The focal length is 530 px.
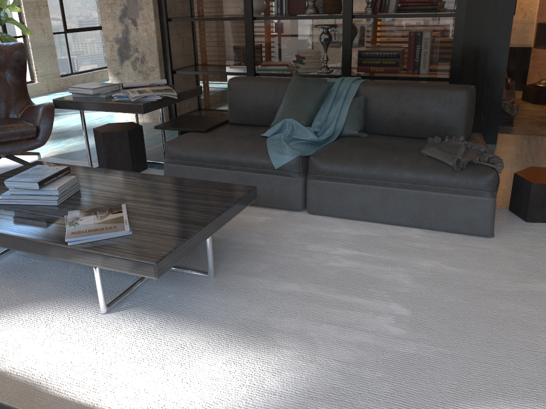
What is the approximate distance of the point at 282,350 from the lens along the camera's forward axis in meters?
1.94

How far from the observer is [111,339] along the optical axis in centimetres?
203

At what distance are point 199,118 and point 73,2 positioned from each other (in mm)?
5503

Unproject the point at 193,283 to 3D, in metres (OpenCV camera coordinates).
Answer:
(-0.36, 0.36, 2.40)

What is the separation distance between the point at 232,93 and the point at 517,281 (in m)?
2.25

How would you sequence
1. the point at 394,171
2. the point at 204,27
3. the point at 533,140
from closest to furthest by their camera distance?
1. the point at 394,171
2. the point at 533,140
3. the point at 204,27

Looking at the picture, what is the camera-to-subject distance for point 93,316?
217 cm

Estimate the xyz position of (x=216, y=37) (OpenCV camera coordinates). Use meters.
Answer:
(-0.62, -1.83, 5.80)

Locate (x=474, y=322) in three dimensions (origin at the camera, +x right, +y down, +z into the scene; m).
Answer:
(0.79, 0.46, 2.07)

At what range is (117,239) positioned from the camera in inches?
84.2

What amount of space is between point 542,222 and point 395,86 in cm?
117

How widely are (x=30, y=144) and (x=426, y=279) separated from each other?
285 cm

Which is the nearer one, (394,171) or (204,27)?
(394,171)

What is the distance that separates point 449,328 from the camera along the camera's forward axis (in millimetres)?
2039

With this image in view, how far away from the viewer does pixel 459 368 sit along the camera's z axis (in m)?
1.83

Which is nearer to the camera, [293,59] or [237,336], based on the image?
[237,336]

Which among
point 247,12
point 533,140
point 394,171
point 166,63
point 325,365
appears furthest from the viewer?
point 166,63

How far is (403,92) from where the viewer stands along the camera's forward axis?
3.26 m

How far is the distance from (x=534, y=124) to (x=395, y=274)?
5543 millimetres

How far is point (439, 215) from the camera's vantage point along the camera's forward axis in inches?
112

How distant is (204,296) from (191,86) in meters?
2.37

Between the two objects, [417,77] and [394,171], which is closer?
[394,171]

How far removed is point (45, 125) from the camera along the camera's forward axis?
3736 mm
